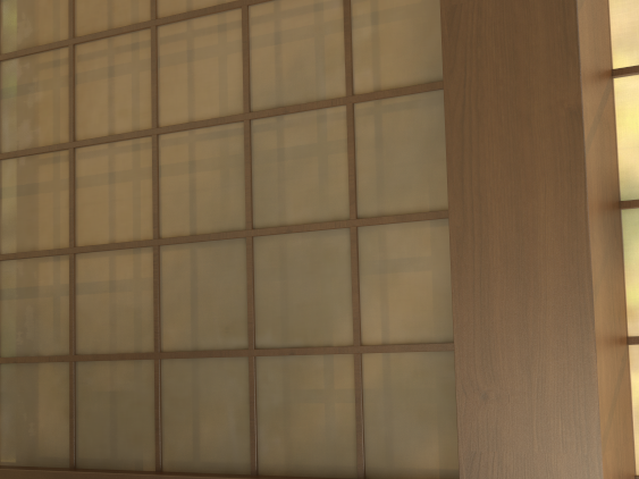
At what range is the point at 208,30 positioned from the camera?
225 cm

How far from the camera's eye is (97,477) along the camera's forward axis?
226 centimetres

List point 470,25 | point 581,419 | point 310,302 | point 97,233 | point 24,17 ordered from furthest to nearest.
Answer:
point 24,17
point 97,233
point 310,302
point 470,25
point 581,419

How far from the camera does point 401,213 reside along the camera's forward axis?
76.8 inches

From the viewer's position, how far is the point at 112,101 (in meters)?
2.38

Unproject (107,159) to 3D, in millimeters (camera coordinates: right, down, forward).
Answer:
(-487, -185, 2382)

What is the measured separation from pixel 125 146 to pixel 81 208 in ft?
0.62

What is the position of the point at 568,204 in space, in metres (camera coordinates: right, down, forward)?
(0.42, -0.06, 1.67)

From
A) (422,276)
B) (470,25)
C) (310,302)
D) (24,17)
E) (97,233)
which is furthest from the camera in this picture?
(24,17)

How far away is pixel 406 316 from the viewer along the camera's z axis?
6.33 feet

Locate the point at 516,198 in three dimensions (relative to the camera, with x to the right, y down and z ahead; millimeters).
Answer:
(342, -72, 1724)

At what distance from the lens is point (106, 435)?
232 cm

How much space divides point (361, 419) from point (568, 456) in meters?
0.46

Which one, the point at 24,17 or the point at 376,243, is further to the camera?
the point at 24,17

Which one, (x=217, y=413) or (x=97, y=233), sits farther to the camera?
(x=97, y=233)

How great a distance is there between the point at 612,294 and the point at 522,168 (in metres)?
0.27

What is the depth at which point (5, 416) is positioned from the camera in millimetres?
2502

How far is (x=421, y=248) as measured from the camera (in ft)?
6.31

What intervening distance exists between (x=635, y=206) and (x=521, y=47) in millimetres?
362

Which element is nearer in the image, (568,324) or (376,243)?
(568,324)

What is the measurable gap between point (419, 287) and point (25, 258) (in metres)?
1.06

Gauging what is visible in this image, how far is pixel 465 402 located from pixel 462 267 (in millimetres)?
237

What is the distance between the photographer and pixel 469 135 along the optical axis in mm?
1781
